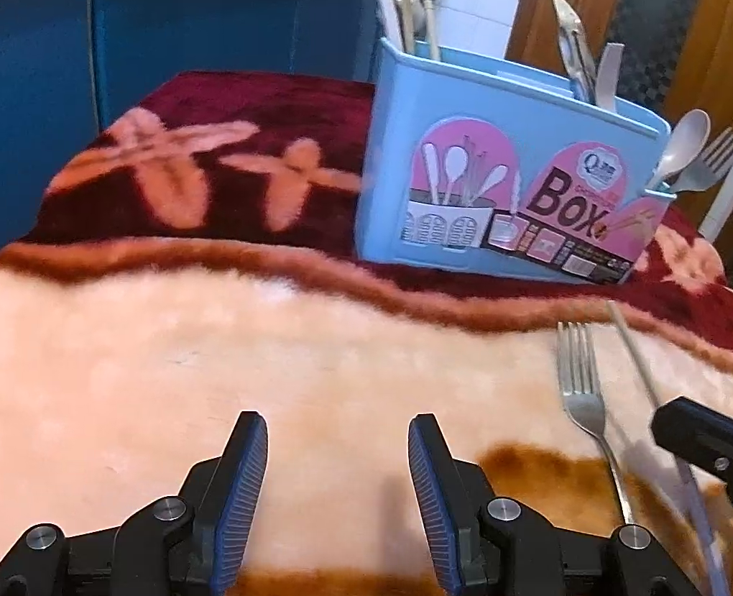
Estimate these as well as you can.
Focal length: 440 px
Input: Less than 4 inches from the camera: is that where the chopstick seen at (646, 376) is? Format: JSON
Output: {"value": false}
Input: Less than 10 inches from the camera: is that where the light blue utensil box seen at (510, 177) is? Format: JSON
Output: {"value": true}
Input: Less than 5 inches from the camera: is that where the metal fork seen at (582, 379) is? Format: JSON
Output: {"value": false}
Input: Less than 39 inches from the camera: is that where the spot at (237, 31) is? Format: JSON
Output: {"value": true}
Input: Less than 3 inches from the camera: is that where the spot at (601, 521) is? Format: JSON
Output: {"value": false}
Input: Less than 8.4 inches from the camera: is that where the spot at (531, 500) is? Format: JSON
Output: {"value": true}
